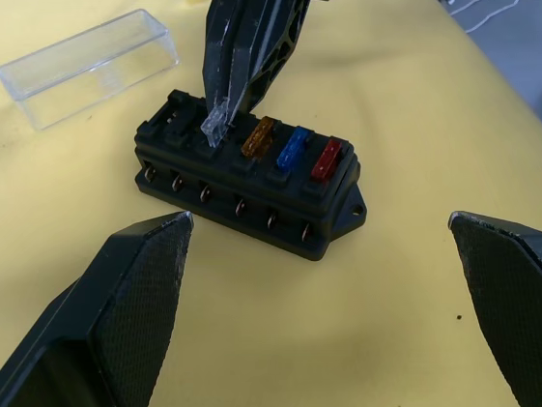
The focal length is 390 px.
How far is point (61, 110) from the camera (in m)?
0.210
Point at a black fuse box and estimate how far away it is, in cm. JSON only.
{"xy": [298, 212], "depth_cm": 14.9}
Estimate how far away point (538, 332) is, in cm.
6.8
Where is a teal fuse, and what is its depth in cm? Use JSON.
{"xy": [293, 151], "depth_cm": 15.2}
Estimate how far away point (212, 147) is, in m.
0.157
